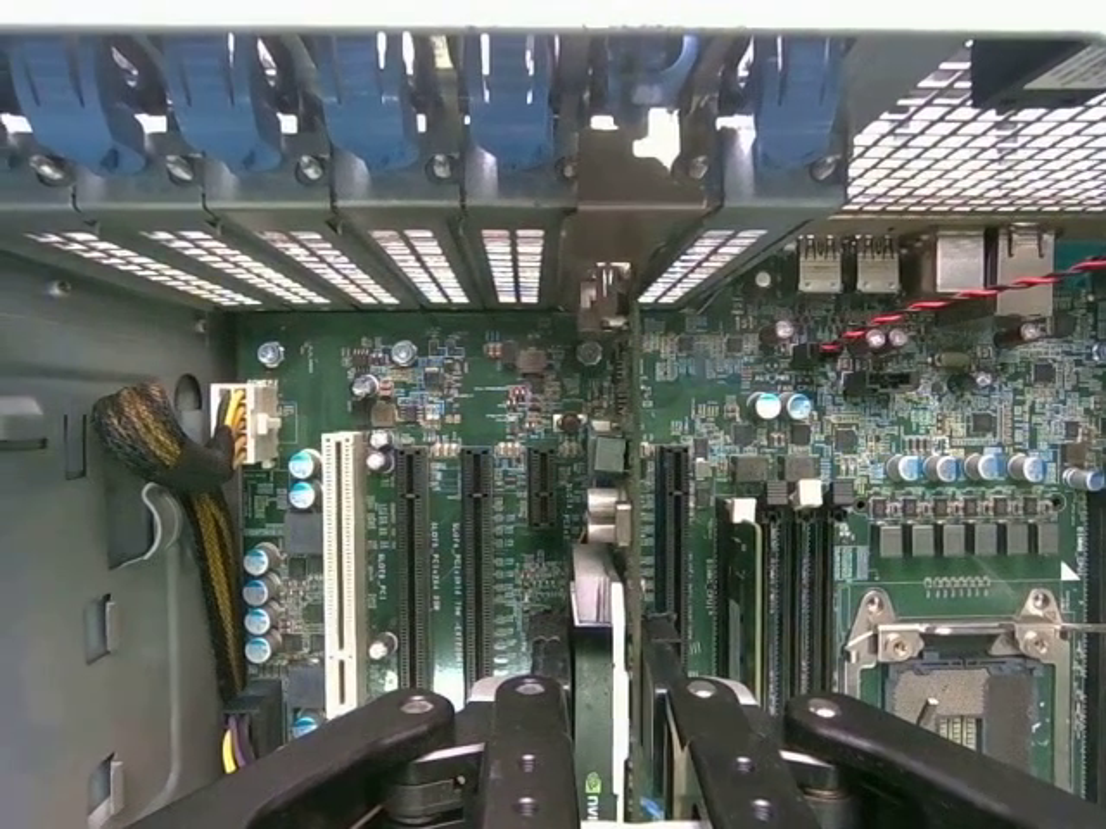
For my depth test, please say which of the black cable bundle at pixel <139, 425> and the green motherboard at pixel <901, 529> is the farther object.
The green motherboard, it's more distant.

